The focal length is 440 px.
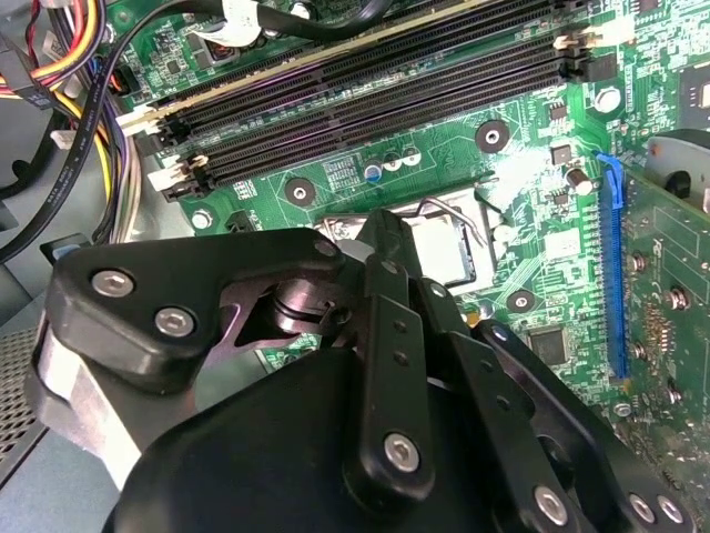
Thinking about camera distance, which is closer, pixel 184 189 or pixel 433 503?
pixel 433 503

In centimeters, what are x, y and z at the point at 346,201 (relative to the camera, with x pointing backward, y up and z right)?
(-17.6, 2.5, -0.3)

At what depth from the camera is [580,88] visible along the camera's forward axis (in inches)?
5.87

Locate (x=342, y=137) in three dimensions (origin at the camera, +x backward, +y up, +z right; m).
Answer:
(-0.158, 0.046, -0.004)

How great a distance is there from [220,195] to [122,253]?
10.5 centimetres

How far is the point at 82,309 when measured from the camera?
66 mm

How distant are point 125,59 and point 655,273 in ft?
0.64

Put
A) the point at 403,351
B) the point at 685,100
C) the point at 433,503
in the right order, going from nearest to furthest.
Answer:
the point at 433,503
the point at 403,351
the point at 685,100

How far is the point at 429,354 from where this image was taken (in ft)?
0.35

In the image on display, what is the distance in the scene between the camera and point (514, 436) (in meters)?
0.08

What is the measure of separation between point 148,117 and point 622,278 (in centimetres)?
18.4

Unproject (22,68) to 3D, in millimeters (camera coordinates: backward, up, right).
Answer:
(-117, 53, -89)

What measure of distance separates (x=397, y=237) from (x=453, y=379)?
63 millimetres

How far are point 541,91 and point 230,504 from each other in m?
0.15

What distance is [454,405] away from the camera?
0.09m

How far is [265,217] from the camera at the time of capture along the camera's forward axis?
0.18 metres

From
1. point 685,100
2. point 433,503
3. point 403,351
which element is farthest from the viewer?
point 685,100

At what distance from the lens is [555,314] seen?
19.7 centimetres

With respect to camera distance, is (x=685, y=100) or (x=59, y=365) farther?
(x=685, y=100)

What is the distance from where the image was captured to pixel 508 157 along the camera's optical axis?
0.534ft

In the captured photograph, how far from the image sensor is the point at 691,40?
0.459 ft

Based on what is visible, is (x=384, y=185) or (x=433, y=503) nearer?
(x=433, y=503)

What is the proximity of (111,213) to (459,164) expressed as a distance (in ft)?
0.44
